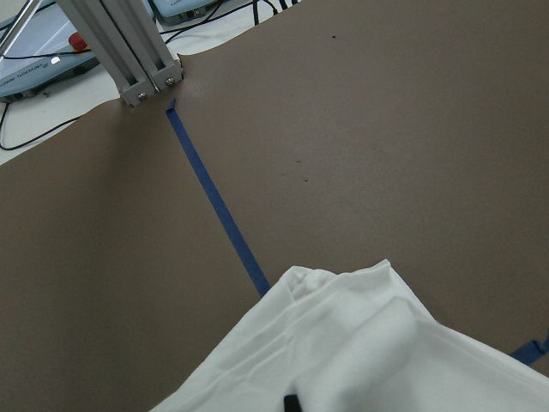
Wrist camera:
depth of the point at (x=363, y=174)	0.32 metres
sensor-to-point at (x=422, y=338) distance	0.25 metres
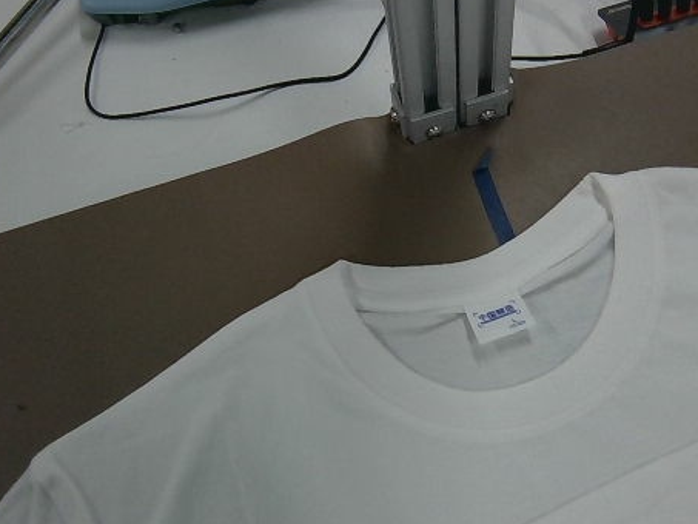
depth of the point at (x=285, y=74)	0.61 metres
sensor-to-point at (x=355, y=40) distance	0.62 metres
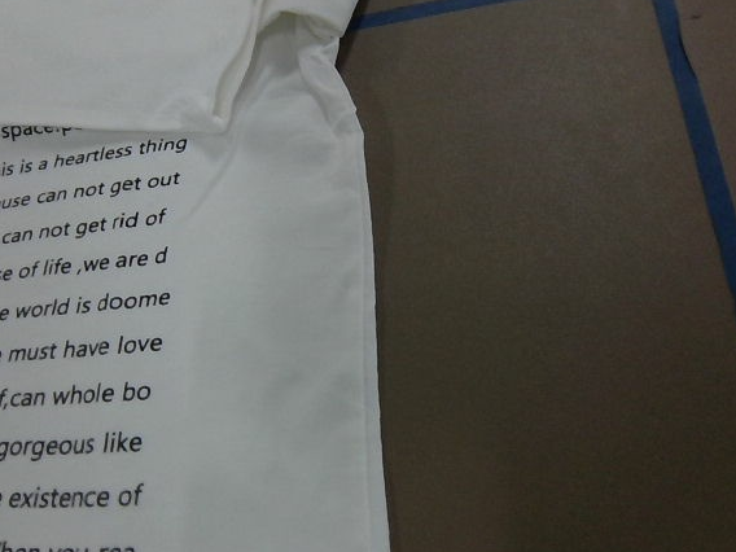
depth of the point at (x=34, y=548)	0.26 metres
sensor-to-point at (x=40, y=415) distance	0.28 metres
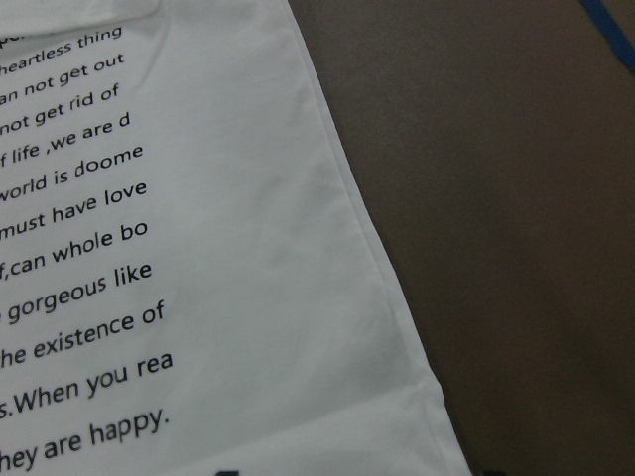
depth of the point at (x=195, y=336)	0.21 metres
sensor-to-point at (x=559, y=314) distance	0.19 metres
